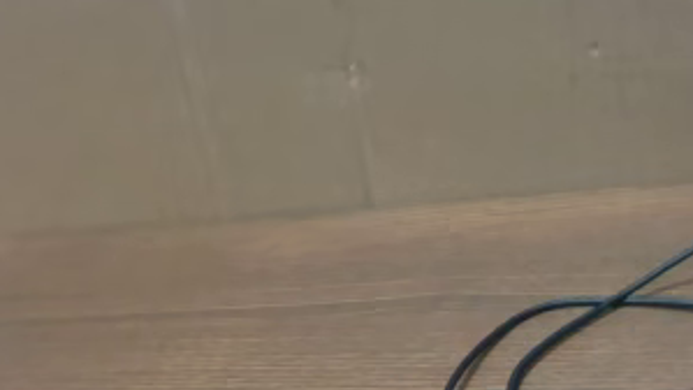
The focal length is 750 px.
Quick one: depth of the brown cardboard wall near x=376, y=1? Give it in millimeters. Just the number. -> 598
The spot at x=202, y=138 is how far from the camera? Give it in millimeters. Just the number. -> 685
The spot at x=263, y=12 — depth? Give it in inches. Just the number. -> 24.6
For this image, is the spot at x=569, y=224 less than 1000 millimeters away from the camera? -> Yep
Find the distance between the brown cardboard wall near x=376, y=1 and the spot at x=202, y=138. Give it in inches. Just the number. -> 8.0
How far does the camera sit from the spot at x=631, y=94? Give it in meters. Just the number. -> 0.574
